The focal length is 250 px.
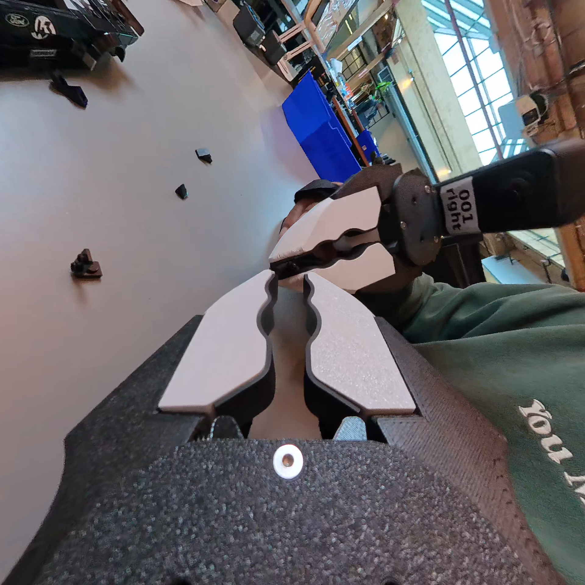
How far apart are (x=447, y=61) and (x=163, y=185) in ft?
23.669

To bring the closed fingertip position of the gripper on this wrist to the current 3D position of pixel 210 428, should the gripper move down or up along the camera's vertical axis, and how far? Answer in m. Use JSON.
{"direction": "down", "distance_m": 0.044}

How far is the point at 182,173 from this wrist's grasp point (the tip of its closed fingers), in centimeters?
14.5

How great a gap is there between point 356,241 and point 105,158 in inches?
6.98

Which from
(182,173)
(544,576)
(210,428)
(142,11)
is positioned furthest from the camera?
(142,11)

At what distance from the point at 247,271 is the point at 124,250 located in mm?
100

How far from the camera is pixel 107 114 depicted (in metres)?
0.171

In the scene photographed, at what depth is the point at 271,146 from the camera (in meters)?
0.423

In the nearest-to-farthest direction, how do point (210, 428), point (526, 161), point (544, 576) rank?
point (544, 576), point (210, 428), point (526, 161)

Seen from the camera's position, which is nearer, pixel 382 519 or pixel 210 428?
pixel 382 519

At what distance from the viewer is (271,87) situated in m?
0.631

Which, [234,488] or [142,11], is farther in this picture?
[142,11]

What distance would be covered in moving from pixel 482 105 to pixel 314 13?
5.907 metres

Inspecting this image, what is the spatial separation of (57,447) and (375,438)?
113 millimetres

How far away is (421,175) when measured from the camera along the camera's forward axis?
0.620ft

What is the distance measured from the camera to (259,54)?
28.41 inches

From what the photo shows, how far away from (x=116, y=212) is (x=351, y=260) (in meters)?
0.148

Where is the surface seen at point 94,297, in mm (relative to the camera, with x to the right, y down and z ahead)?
(-96, 2, 119)

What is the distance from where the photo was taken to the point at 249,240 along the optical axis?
0.248 metres

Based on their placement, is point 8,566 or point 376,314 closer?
point 8,566

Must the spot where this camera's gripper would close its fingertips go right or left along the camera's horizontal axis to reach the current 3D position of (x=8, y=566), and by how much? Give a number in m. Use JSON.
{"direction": "left", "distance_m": 0.083}

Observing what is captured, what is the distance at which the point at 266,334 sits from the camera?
0.104 m

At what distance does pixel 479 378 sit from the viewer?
0.733ft

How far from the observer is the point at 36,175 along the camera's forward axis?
12.1 centimetres

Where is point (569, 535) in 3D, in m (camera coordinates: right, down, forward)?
(0.150, 0.131, 0.133)

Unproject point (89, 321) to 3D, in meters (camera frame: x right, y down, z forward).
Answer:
(-0.094, 0.013, 0.114)

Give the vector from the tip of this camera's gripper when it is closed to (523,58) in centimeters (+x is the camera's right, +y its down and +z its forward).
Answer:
(312.1, -313.9, 316.5)
